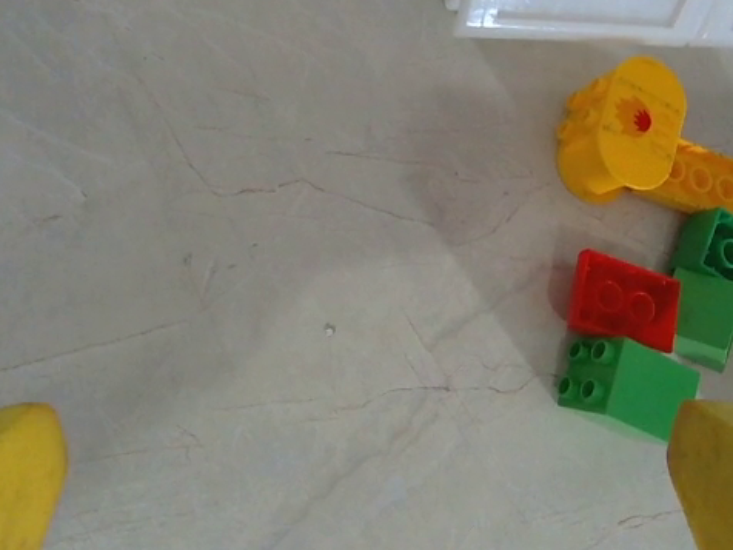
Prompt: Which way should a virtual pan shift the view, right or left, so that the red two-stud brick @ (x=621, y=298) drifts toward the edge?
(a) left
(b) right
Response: (a) left

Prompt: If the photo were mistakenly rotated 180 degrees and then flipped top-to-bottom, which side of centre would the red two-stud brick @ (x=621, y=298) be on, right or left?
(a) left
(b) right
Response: (a) left

